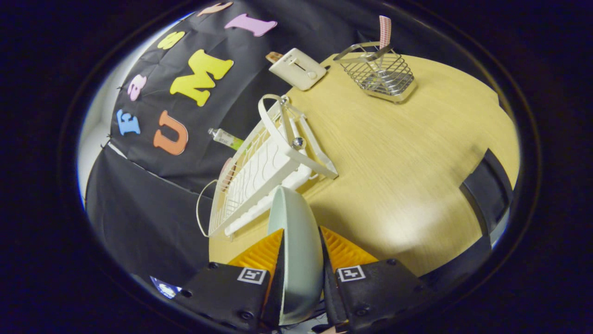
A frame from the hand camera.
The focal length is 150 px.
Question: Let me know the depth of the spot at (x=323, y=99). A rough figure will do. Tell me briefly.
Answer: Maybe 14 in.

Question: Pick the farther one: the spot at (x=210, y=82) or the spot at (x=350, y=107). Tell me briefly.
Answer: The spot at (x=210, y=82) is further away.

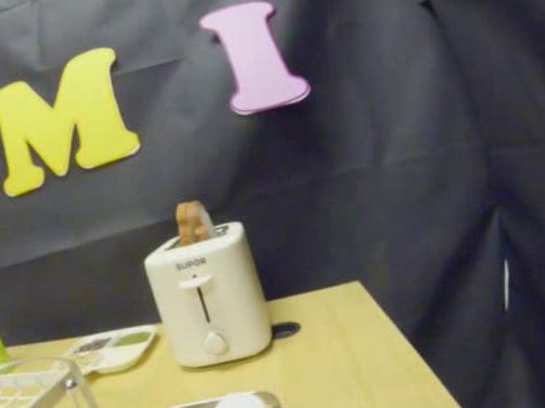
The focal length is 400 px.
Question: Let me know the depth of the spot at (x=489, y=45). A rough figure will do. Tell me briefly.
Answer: Maybe 24 in.

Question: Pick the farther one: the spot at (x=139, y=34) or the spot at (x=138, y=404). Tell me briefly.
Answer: The spot at (x=139, y=34) is further away.

